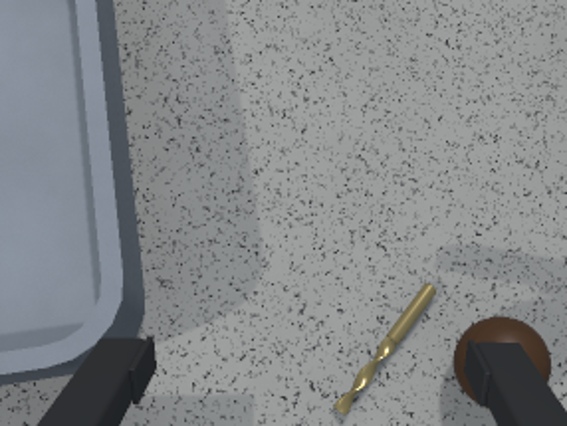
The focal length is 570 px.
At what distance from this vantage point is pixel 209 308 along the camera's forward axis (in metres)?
0.250

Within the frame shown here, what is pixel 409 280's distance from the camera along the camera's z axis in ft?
0.851

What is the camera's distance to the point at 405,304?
25.6 cm

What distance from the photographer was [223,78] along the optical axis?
0.937 feet

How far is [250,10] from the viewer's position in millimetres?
298

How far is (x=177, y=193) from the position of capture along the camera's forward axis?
0.266 m

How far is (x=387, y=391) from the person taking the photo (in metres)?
0.243
